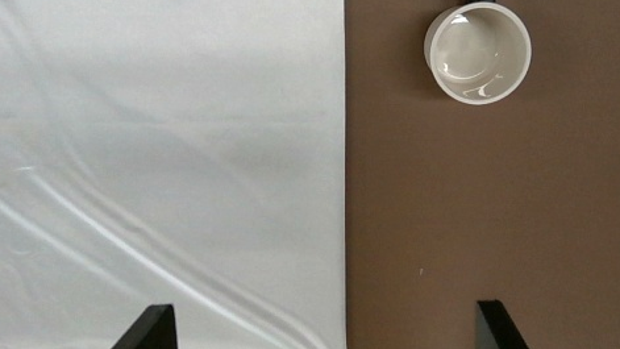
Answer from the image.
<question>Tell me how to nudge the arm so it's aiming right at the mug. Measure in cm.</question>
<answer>right: 14.0, up: 10.5</answer>
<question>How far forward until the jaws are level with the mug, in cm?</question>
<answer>40.0</answer>
